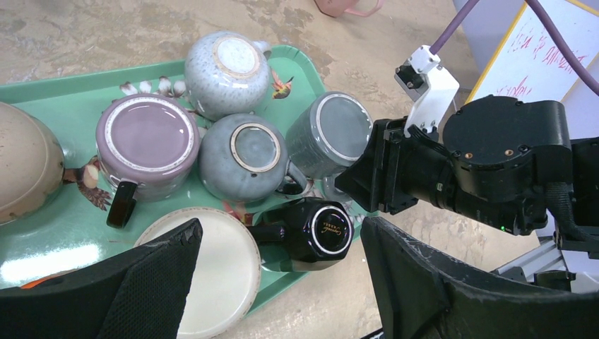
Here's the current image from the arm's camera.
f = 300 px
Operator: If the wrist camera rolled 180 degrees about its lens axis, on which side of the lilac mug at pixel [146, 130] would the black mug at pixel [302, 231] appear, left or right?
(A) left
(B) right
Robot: (A) left
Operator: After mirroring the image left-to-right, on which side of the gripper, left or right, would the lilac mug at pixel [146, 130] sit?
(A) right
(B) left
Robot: (A) right
